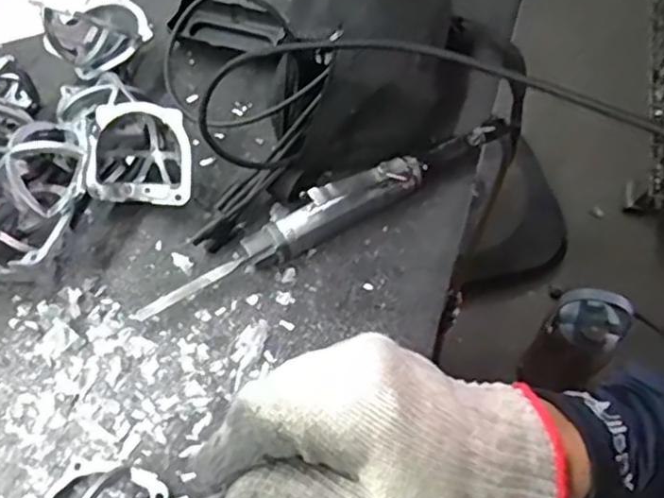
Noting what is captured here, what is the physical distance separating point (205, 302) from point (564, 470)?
0.305 meters

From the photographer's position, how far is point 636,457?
1.043ft

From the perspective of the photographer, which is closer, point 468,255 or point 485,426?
point 485,426

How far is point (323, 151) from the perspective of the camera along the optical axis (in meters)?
0.558

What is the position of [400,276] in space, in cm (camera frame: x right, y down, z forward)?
(5.2, 2.0, 52.5)

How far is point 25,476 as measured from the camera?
46.9cm

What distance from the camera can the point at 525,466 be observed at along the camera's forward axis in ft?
0.955

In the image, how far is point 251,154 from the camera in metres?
0.589

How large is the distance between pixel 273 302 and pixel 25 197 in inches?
7.94

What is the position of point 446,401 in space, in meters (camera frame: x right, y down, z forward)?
(0.048, 0.063, 0.285)

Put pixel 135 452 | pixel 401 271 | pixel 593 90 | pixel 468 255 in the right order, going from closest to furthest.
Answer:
pixel 135 452
pixel 401 271
pixel 468 255
pixel 593 90

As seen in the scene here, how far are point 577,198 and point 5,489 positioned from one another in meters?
1.308

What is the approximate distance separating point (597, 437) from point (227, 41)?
0.500 meters

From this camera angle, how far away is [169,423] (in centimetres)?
48.1

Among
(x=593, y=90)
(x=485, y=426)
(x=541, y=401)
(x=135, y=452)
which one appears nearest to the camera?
(x=485, y=426)

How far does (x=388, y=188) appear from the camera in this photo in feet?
1.757

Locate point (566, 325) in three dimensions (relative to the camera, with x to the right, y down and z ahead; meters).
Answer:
(0.356, 0.115, 1.040)

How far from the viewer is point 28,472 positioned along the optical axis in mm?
471

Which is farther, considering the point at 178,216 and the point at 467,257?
the point at 467,257

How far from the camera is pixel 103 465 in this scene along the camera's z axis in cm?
46.6

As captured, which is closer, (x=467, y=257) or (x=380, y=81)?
(x=380, y=81)

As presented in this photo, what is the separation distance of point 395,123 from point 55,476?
377 millimetres

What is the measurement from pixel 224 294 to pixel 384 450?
28.7cm
